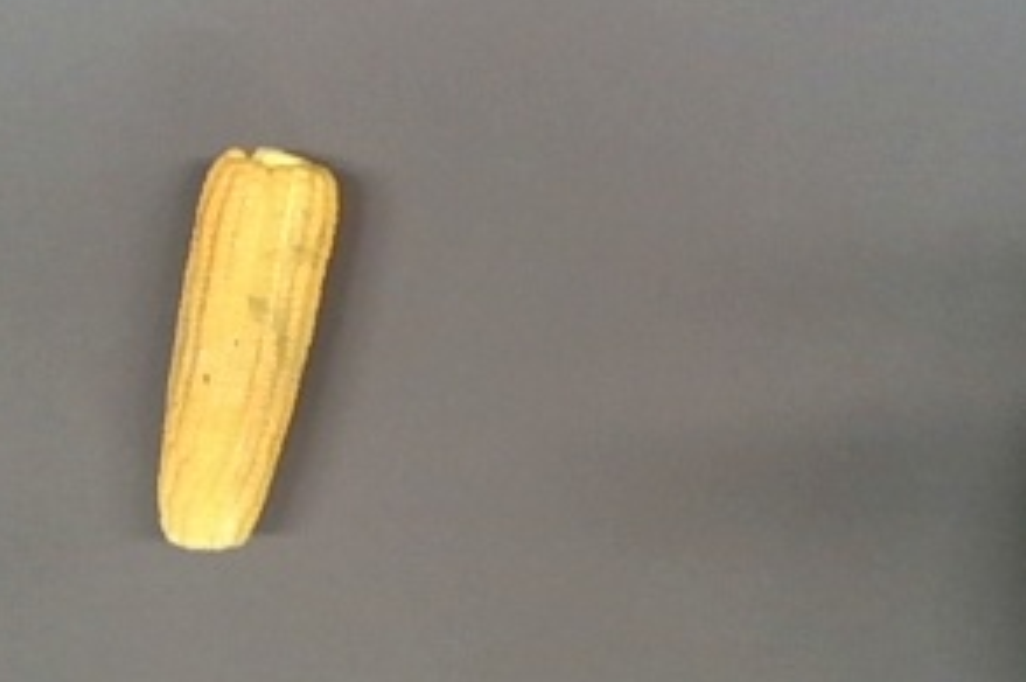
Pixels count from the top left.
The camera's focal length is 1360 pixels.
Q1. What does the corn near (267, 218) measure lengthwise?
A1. ~15 cm

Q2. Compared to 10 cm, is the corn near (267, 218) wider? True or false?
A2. False

